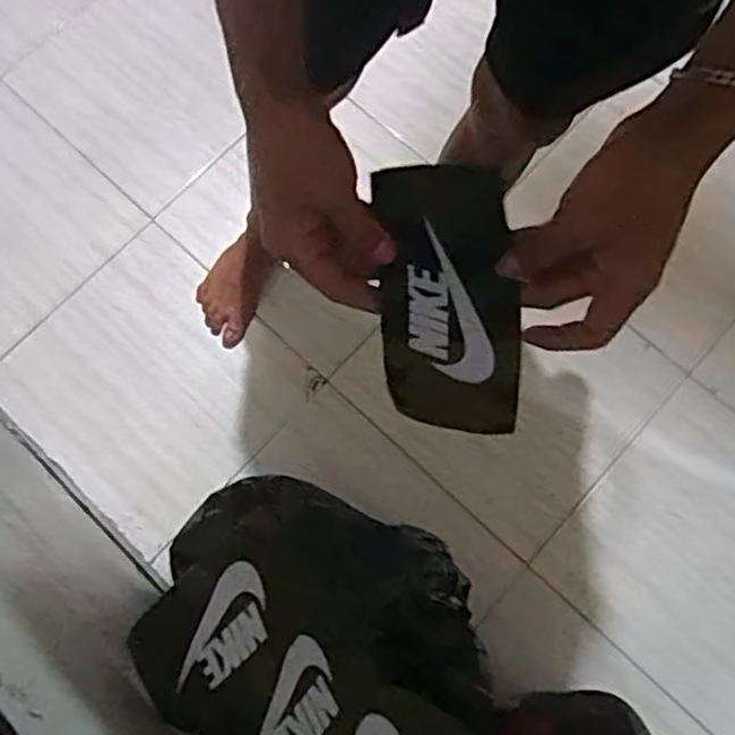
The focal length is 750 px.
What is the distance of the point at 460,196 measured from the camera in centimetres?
48.1

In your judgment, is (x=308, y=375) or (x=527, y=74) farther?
(x=308, y=375)

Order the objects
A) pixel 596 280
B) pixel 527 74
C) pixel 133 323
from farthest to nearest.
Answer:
pixel 133 323, pixel 527 74, pixel 596 280

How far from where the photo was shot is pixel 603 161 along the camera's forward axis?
43.3 cm

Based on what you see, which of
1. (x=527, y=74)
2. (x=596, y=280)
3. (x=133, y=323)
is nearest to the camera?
(x=596, y=280)

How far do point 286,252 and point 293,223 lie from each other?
0.71 inches

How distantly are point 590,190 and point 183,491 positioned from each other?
820 millimetres

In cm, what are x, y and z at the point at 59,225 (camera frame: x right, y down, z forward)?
(-52.8, -24.3, 119.0)

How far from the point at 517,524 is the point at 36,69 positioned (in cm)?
112.9

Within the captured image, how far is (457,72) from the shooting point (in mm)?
1308

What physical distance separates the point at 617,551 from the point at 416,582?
515mm

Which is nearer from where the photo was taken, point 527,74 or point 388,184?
point 388,184

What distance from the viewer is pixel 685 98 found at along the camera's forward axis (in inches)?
16.33

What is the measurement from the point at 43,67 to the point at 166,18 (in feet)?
0.791

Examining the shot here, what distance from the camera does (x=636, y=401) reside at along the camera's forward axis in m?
1.248

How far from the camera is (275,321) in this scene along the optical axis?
46.20 inches

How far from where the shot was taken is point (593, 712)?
97.5 cm

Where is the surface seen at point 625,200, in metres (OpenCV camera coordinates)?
(0.134, -0.092, 0.430)

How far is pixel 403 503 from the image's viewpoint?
3.802ft

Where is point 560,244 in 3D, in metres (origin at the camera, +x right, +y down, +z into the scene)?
(0.103, -0.070, 0.441)

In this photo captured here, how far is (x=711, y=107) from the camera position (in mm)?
409

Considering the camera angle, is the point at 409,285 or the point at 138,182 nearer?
the point at 409,285

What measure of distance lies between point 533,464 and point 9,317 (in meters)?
0.861
